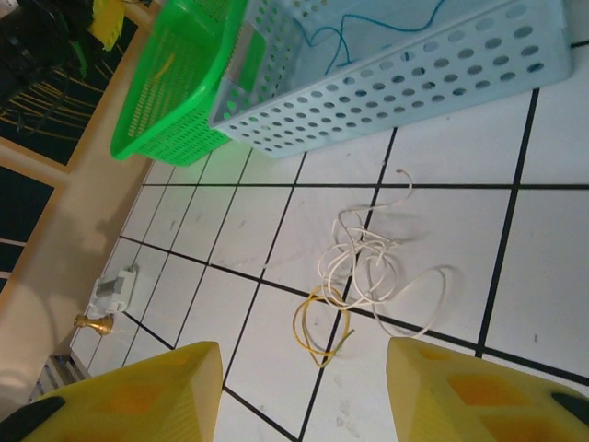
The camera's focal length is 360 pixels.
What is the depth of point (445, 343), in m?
0.21
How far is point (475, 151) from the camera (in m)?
0.25
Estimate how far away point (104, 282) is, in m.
0.54
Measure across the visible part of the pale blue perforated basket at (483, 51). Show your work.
Physical span ≈ 28.9 cm
Edges: (224, 78), (566, 78)
Apparent span = 566 − 224 = 342 px
